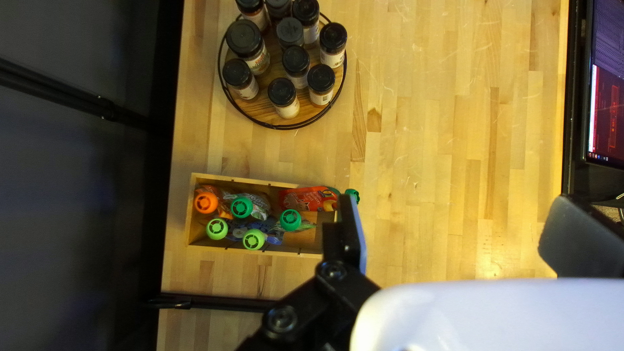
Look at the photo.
[INFO] depth reading for the lit screen seen at (x=607, y=97): 68.1 centimeters.
[INFO] pixel (x=611, y=267) depth estimate: 11.5 centimeters.
[INFO] pixel (x=399, y=151) / the lit screen seen at (x=607, y=97) distance: 43.4 centimeters.
[INFO] pixel (x=421, y=209) range from camera: 66.5 centimeters.
[INFO] pixel (x=406, y=250) camera range: 66.3 centimeters.
